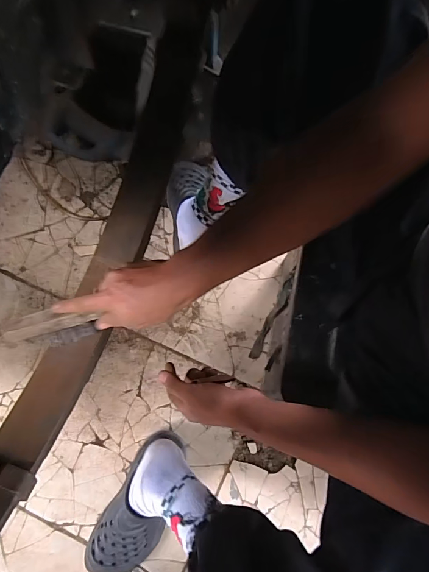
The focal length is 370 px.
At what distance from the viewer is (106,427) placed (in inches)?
27.52

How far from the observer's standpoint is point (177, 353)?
0.759 metres

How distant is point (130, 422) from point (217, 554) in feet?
1.140

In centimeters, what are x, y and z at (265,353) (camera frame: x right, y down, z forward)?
(10.4, 15.0, 76.2)

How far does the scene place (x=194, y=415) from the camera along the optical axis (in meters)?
0.430

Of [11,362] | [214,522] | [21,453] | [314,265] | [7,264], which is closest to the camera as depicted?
[21,453]

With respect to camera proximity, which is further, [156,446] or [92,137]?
[92,137]

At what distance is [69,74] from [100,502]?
0.697 metres

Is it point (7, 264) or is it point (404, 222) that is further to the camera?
point (7, 264)

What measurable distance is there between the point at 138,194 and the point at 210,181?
0.157m

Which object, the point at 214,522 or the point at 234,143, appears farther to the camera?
the point at 234,143

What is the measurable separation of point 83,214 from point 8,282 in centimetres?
23.0

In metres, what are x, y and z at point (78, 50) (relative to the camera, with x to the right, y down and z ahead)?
(-0.102, -0.168, 0.289)

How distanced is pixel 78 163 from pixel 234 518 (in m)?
0.831

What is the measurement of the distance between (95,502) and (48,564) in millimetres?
126

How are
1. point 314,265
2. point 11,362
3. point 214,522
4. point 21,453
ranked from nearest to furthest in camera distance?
point 21,453, point 214,522, point 314,265, point 11,362

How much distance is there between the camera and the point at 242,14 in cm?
119.5

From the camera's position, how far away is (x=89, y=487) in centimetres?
65.9

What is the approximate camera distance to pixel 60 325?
18.78 inches

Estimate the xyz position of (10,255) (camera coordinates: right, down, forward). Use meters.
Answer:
(-0.463, -0.061, 0.812)

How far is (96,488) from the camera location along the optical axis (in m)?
0.659

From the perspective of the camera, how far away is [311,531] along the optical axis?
0.644m

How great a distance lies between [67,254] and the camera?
0.821 meters
